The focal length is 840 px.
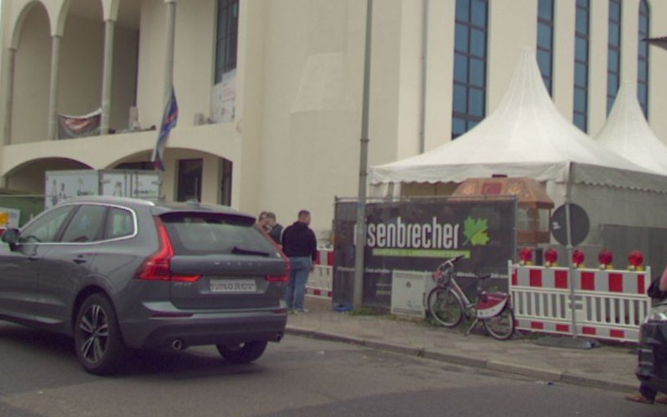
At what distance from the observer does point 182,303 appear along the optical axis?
22.7ft

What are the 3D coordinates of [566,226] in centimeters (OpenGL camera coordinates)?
(438, -32, -1598)

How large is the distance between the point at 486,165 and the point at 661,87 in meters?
19.1

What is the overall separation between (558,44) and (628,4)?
18.5 ft

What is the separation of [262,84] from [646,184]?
11952 mm

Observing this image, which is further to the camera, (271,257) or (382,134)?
(382,134)

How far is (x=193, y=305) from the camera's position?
689cm

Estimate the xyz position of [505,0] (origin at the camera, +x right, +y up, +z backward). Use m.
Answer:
(5.18, 6.11, -25.28)

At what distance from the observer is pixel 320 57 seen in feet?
76.5

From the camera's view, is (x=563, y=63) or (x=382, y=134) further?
(x=563, y=63)

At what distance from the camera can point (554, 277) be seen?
474 inches

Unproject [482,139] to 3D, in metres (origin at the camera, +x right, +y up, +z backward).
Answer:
(3.24, 1.48, -18.36)

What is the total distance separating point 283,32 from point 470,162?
31.6ft

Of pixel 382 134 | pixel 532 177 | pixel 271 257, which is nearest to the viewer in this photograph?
pixel 271 257

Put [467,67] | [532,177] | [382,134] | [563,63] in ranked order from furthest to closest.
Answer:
1. [563,63]
2. [467,67]
3. [382,134]
4. [532,177]

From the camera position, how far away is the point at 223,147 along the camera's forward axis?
26.1 m

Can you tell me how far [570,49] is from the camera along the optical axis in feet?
92.1

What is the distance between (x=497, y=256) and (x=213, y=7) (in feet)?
65.3

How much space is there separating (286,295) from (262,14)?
19.4m

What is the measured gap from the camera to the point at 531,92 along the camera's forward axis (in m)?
19.0

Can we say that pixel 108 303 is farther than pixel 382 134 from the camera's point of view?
No

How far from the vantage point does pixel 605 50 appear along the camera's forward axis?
29.9 m

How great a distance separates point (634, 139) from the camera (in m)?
22.3
